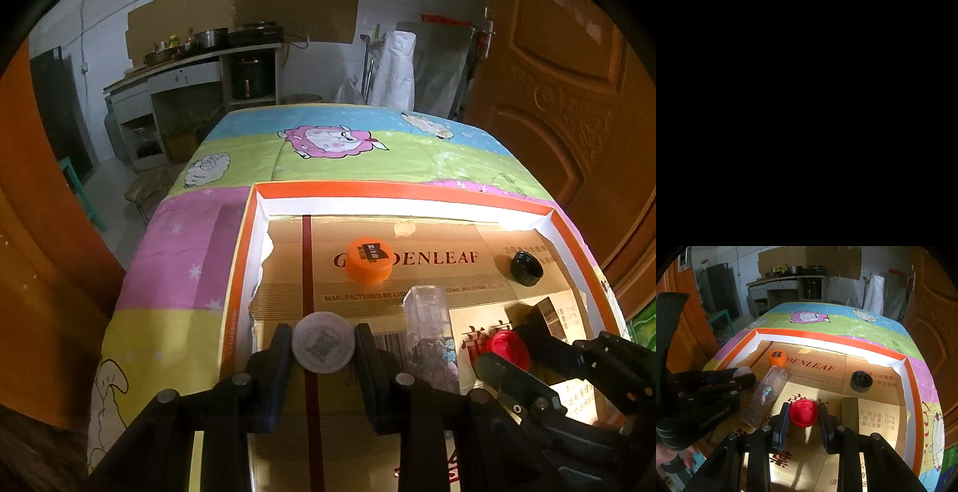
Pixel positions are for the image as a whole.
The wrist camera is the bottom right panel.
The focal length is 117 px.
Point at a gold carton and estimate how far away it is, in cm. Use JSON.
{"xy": [873, 416], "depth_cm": 11.7}
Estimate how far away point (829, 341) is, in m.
0.188
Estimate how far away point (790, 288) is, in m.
1.249
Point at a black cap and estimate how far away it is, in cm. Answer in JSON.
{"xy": [861, 382], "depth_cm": 14.0}
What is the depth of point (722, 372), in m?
0.136
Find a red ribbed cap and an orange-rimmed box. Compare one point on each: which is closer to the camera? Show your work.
Red ribbed cap: pixel (804, 413), depth ≈ 11.6 cm
Orange-rimmed box: pixel (831, 337), depth ≈ 18.1 cm
Depths: 11.6 < 18.1
Closer to the camera: red ribbed cap
